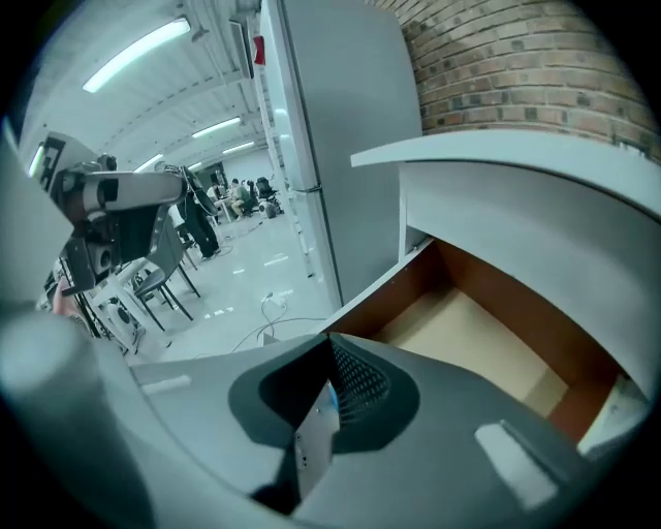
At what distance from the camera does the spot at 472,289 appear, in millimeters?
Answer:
Around 185 millimeters
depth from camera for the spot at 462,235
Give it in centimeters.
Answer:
Around 11.5 centimeters
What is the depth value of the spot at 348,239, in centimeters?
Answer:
Around 61.4 centimeters
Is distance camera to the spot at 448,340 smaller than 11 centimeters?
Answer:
No
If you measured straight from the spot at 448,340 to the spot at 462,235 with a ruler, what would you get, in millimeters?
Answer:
Around 163 millimeters
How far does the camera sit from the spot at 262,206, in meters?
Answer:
Around 3.510 meters
